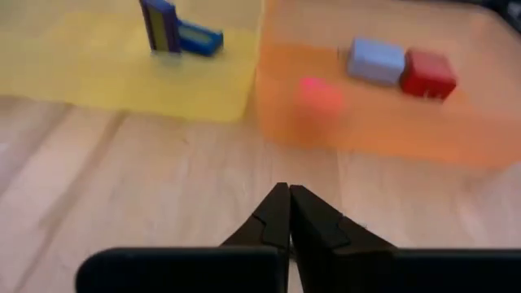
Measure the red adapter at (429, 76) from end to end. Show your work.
Physical size ≈ 5.1 cm
Opposite edges: (425, 97), (434, 53)
Apparent size = sqrt((434 - 425)^2 + (97 - 53)^2) = 45 px
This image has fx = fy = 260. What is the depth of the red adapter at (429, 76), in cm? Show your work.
Distance from the camera = focal length * physical size / apparent size = 260 * 5.1 / 45 = 29.5 cm
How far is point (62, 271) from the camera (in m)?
0.152
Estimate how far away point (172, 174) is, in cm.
19.9
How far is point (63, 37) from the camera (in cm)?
29.3
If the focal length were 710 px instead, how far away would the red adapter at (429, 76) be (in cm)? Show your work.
Distance from the camera = focal length * physical size / apparent size = 710 * 5.1 / 45 = 80.5 cm
